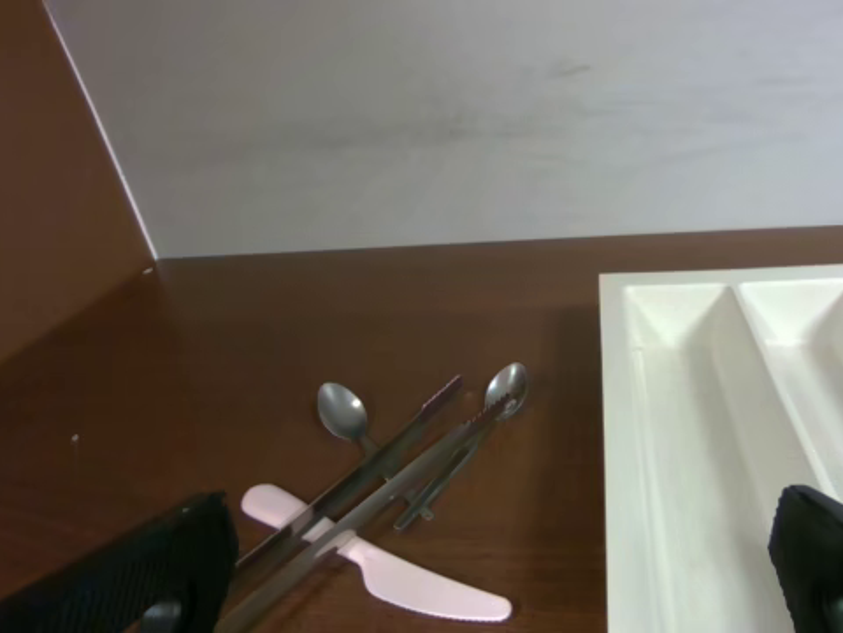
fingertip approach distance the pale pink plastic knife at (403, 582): 12 cm
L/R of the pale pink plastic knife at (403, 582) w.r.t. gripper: Left
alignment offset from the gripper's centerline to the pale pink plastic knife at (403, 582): Left 5 cm; down 16 cm
